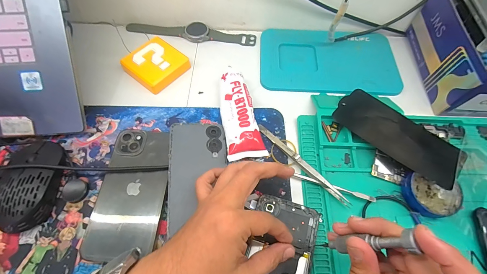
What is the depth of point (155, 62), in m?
0.39
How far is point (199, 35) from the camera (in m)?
0.44
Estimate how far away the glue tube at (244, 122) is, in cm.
35.1
